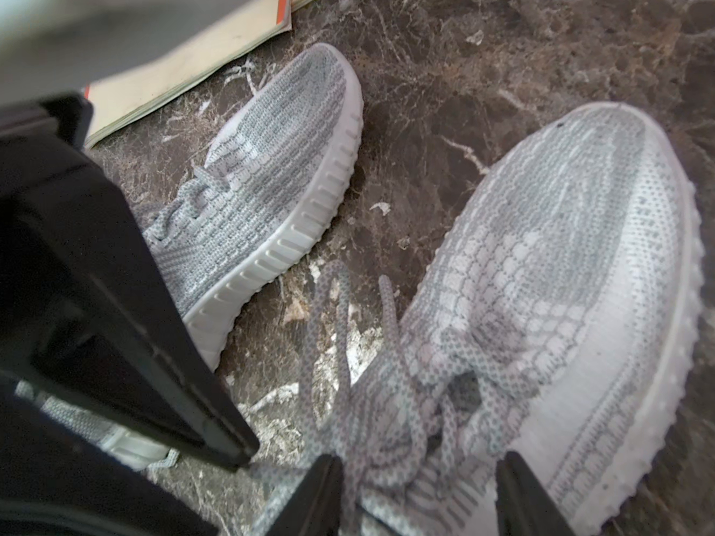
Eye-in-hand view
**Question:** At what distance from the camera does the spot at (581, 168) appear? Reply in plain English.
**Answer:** About 11.3 centimeters from the camera.

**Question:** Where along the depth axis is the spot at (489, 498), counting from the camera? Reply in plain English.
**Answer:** Approximately 9.7 centimeters.

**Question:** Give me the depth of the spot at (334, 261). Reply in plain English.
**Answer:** About 20.4 centimeters.

